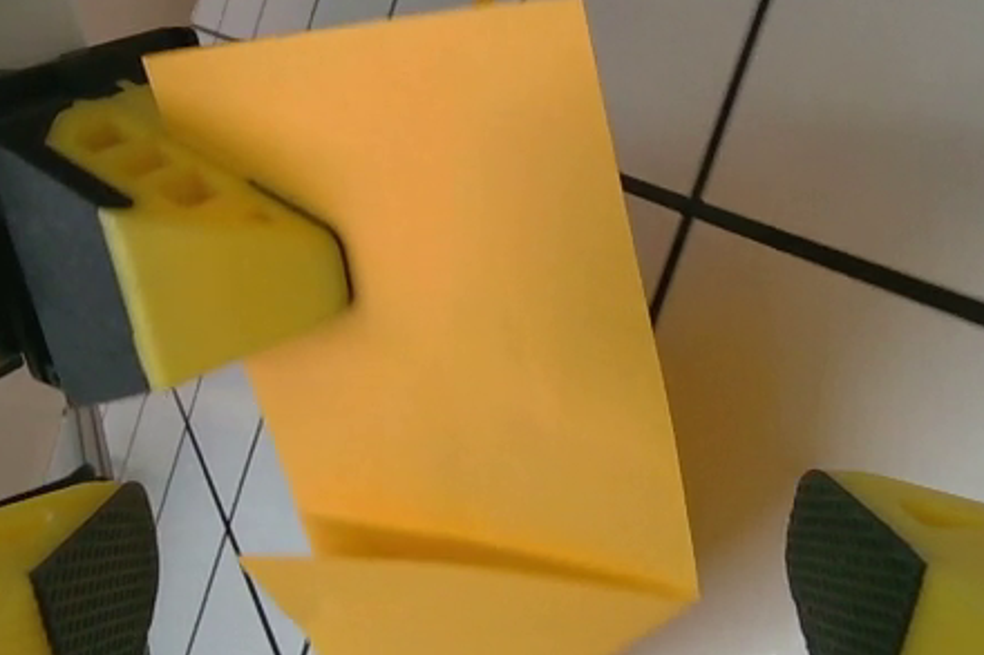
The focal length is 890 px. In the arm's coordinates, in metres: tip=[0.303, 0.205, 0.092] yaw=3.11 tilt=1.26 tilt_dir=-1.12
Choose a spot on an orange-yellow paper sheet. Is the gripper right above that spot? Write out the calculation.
Orange-yellow paper sheet: pixel (470, 430)
Going straight down, the gripper lands at: (927, 576)
Gap right in the picture ≈ -0.040 m
Gap up in the picture ≈ 0.025 m
Picture right, in the arm's axes = (cos(yaw), sin(yaw)) = (cos(3.11), sin(3.11)) = (-1.000, 0.032)
Picture up, in the arm's axes = (-sin(yaw), cos(yaw)) = (-0.032, -1.000)
Move = gap right × picture right + gap up × picture up = -0.040 × (-1.000, 0.032) + 0.025 × (-0.032, -1.000) = (0.039, -0.026) m
Target = tip + move = (0.303, 0.205) + (0.039, -0.026) = (0.342, 0.179) m
Distance to move = √(0.039² + (-0.026)²) = 0.047 m
Lined up (within 0.02 m)? 0.047 ≥ 0.02, so no
